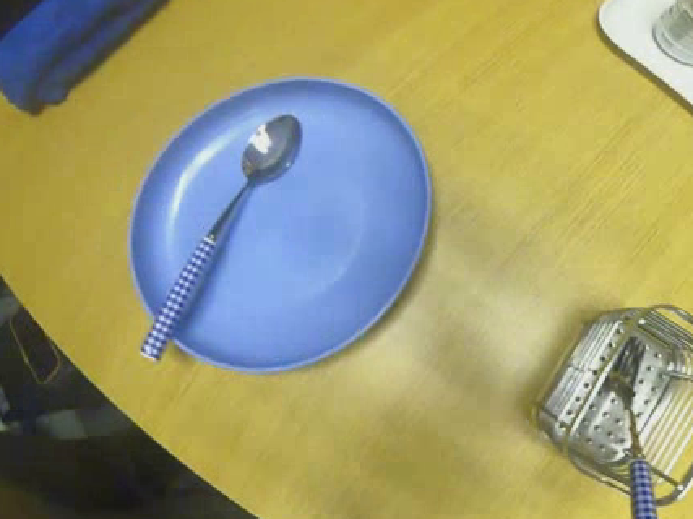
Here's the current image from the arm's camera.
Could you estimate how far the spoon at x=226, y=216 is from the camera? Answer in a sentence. The spoon at x=226, y=216 appears at a camera distance of 14.0 inches.
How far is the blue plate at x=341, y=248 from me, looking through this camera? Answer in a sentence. Measured from the camera, the blue plate at x=341, y=248 is 13.6 inches away.
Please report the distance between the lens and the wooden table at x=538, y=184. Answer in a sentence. The distance between the lens and the wooden table at x=538, y=184 is 13.3 inches.
